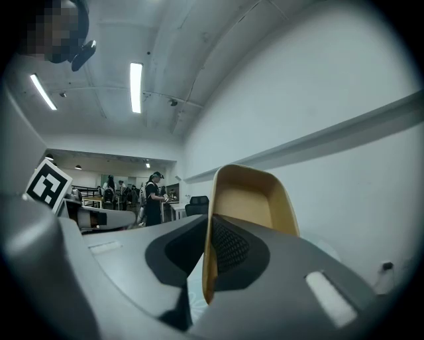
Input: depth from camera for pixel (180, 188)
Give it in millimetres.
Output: I'd estimate 3281 millimetres.
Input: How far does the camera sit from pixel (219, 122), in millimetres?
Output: Close to 1567 millimetres.
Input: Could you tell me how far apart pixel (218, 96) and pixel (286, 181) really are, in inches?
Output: ~70.2 inches
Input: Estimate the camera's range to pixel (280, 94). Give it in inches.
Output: Somewhere near 27.7 inches.
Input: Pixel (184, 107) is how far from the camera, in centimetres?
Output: 208.0 centimetres or so.
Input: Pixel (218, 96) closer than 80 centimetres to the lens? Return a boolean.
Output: False
